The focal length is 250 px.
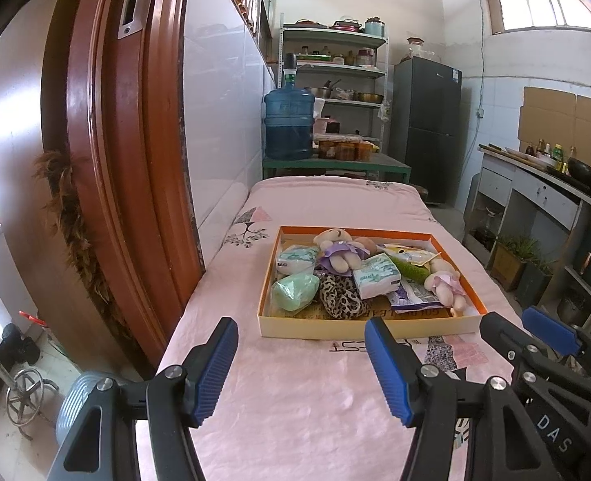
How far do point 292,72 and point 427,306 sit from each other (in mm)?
1278

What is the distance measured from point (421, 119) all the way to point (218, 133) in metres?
2.167

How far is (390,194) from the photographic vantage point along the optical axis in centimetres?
74.4

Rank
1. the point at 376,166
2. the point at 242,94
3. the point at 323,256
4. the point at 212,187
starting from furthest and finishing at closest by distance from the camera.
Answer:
the point at 376,166 → the point at 242,94 → the point at 212,187 → the point at 323,256

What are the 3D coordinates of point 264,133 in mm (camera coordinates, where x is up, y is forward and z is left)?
(582, 1270, 171)

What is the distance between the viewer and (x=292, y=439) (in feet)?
0.544

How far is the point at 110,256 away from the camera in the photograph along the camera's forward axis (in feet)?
0.914

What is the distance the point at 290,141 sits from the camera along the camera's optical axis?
1.283m

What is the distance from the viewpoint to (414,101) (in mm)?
1853

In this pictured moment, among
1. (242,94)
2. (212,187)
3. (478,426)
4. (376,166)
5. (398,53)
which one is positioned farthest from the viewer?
(398,53)

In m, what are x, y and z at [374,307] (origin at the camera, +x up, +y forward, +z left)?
(-0.089, 0.315, -0.105)

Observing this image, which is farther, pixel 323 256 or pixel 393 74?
pixel 393 74

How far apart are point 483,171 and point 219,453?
6.169 feet

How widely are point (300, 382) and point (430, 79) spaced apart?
2.540 meters

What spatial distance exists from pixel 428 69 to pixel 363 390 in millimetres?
2534

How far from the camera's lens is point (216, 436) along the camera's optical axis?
16.3cm

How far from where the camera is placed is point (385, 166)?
4.150 feet

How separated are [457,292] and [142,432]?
401 millimetres

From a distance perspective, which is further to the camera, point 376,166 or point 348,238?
point 376,166

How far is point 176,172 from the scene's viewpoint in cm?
29.2

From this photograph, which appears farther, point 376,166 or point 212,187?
point 376,166

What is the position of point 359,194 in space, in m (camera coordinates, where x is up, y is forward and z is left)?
(0.137, 0.720, -0.188)

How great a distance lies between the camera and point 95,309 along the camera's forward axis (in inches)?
13.46
